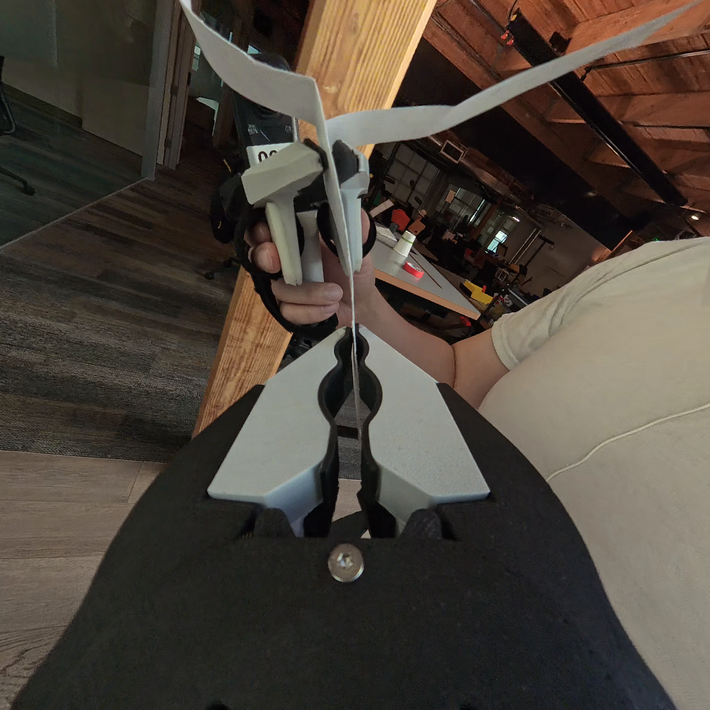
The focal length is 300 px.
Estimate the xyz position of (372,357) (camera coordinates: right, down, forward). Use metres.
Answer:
(0.007, 0.001, 0.108)

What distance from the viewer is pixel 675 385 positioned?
19.4 centimetres

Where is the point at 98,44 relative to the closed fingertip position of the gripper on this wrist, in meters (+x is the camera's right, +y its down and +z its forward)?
(-1.822, -2.193, 1.968)

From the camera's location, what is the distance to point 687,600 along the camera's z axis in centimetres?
17.1

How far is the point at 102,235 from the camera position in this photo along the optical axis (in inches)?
91.09

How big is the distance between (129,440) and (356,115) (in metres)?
1.53

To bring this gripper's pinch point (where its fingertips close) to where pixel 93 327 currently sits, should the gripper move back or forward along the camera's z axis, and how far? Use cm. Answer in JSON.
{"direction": "forward", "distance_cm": 146.0}

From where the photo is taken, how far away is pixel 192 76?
166.24 inches

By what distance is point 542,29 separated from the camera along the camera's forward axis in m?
3.49

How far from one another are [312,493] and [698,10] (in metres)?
4.24

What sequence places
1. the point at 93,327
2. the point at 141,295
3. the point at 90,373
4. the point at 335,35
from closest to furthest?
the point at 335,35 < the point at 90,373 < the point at 93,327 < the point at 141,295

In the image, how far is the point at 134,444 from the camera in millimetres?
1239

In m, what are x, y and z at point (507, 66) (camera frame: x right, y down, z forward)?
(2.093, -3.946, 4.078)

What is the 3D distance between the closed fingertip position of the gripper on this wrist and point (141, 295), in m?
2.36

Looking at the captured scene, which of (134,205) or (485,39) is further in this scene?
(485,39)

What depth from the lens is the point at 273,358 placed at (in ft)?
2.92

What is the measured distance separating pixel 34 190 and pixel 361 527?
3377 millimetres

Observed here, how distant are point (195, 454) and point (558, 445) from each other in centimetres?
28.2

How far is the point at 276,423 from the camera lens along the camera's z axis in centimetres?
8.2

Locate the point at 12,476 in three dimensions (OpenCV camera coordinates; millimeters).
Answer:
(-1136, 403, 988)

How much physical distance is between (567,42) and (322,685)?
5164 millimetres

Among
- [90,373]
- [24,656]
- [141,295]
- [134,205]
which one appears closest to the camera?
[24,656]

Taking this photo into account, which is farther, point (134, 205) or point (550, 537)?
point (134, 205)

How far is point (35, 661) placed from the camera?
0.74 m

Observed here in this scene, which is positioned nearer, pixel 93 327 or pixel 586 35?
pixel 93 327

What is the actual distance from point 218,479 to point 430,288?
132.1 cm

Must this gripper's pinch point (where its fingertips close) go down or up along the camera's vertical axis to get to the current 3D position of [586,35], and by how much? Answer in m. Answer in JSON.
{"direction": "up", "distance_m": 3.265}
